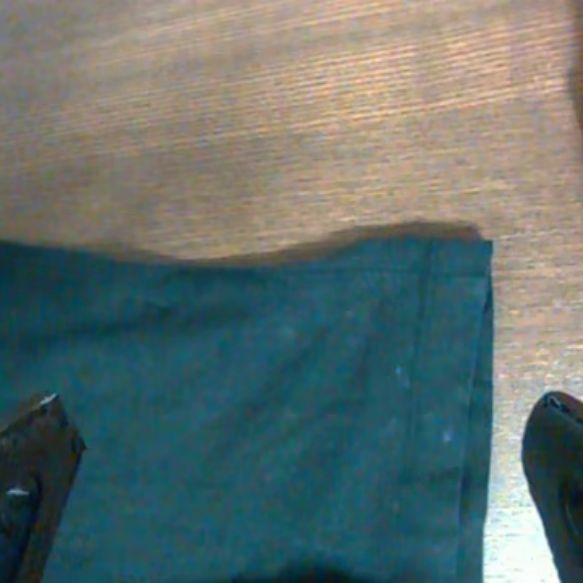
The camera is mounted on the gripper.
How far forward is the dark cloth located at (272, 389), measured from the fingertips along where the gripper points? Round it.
Close to 12 cm.
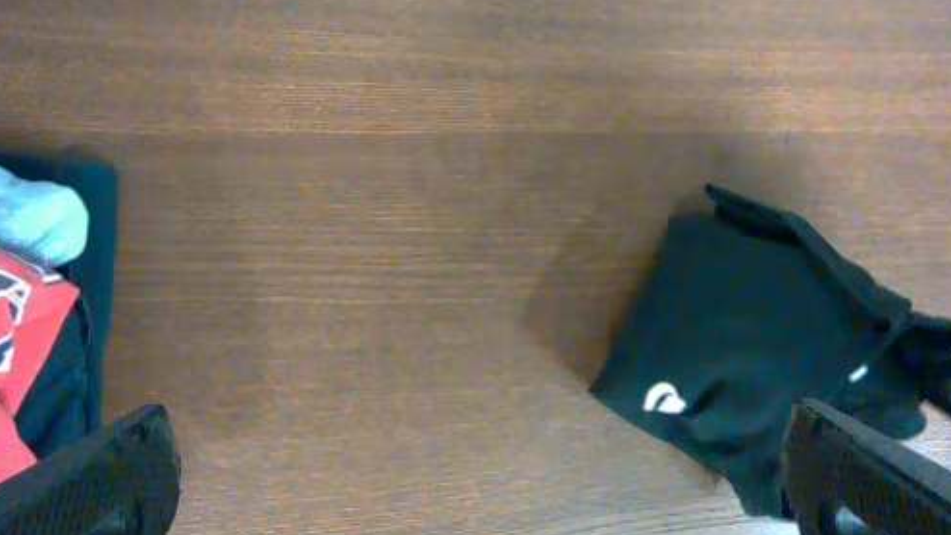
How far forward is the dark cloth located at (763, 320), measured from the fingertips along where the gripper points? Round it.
Close to 21 cm.
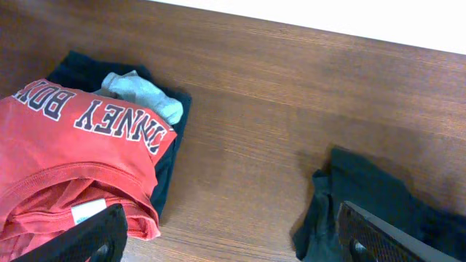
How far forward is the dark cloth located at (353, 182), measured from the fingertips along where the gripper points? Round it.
Close to 23 cm.
